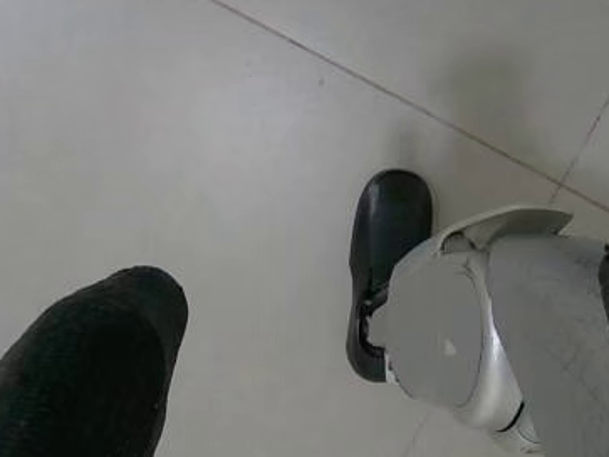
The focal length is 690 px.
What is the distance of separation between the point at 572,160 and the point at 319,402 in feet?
1.057

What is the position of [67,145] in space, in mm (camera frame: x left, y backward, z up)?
(209, -616, 74)

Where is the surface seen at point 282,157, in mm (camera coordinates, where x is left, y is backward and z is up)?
(19, -604, 63)

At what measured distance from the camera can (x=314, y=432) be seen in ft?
2.167

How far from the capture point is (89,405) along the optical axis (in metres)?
0.072

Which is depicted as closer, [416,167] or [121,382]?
[121,382]

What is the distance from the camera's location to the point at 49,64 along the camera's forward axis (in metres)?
0.603

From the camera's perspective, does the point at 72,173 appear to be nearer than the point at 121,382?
No

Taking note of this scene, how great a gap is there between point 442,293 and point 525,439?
2.67 inches

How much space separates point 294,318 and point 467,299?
370mm

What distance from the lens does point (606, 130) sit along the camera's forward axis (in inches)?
22.79

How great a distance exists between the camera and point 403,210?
0.578 meters

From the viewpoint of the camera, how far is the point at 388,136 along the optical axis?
0.592 metres

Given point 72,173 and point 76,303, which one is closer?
point 76,303

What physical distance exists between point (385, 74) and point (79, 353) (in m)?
0.537

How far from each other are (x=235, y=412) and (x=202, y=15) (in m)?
0.364

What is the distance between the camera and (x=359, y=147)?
59.6 cm

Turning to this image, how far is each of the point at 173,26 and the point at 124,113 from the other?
0.087m

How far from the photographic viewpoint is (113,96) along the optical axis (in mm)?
604

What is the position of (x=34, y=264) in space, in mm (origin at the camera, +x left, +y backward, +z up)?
(245, -641, -32)

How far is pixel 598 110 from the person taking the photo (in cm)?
57.5
